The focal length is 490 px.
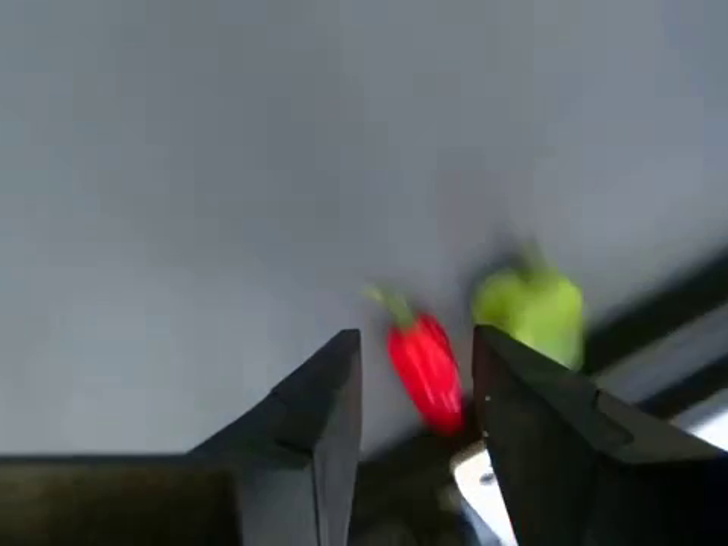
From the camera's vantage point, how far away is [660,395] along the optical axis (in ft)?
0.60

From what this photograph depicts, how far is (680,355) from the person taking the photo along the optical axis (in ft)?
0.56

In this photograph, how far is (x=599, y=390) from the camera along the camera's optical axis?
74 millimetres

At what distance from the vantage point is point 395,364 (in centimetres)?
15.2

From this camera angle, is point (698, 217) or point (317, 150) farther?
point (698, 217)

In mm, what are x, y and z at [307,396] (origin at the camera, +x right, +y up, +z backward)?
(-8, -18, -72)

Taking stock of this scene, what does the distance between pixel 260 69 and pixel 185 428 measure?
107mm

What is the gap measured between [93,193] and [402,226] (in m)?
0.07

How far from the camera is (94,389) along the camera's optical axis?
5.21 inches

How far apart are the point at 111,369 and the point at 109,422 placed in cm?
2.1

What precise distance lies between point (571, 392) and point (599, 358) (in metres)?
0.11

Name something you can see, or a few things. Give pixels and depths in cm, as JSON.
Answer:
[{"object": "red pepper", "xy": [426, 376], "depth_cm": 14.9}, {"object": "green pepper", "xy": [531, 316], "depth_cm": 13.3}]

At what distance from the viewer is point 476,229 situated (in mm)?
137

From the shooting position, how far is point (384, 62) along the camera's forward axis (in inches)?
4.15

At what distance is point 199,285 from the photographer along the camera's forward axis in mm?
124

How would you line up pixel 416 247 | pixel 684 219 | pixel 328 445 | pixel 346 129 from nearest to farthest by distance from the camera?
pixel 328 445 < pixel 346 129 < pixel 416 247 < pixel 684 219

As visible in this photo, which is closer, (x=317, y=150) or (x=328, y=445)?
(x=328, y=445)

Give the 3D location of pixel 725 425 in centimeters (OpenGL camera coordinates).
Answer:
(15.1, -6.4, -20.3)
